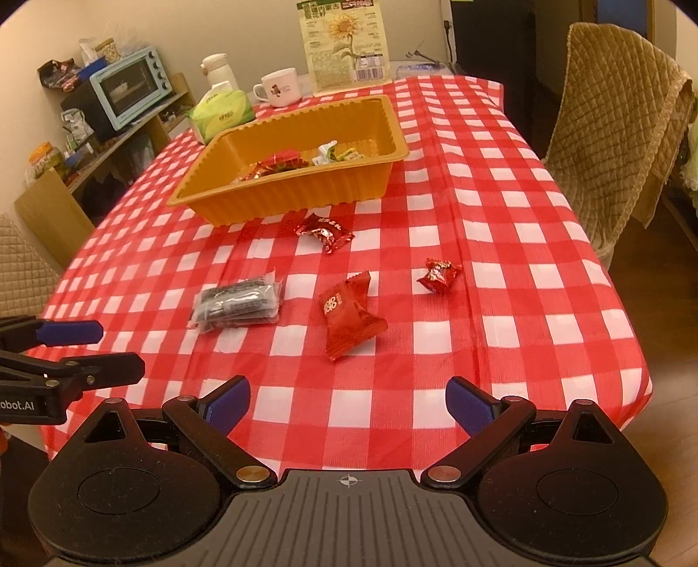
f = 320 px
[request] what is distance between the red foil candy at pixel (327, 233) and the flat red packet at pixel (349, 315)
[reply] Approx. 4.4 inches.
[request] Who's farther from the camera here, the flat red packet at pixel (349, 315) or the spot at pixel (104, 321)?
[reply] The spot at pixel (104, 321).
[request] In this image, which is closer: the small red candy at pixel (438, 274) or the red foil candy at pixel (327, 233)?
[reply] The small red candy.
